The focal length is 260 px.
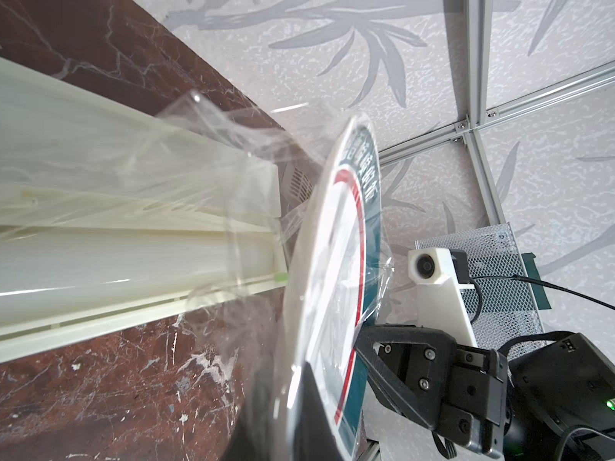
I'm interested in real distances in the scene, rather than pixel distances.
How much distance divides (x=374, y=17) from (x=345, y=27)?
0.05m

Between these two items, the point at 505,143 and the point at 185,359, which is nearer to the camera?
the point at 185,359

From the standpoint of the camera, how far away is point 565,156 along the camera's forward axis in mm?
627

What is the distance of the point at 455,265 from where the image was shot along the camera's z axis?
256 mm

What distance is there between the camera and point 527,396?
0.750ft

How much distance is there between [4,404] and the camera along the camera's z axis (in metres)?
0.17

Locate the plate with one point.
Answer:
(330, 255)

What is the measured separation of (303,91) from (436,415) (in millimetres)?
545

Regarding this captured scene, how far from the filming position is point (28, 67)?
0.21 m

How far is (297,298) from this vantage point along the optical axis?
0.286ft

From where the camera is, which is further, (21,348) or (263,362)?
(21,348)

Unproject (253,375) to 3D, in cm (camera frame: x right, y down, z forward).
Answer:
(-1.7, 4.2, 7.9)

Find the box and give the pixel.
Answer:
(35, 208)

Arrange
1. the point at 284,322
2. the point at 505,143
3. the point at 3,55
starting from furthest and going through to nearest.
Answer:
the point at 505,143 → the point at 3,55 → the point at 284,322

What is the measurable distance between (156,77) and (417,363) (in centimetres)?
42.9

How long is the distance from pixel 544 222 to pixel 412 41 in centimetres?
47.2

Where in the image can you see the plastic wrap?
[218, 159]

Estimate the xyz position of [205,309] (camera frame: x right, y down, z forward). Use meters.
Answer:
(-0.134, 0.097, 0.326)

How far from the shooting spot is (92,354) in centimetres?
21.5

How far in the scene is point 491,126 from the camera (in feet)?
2.30
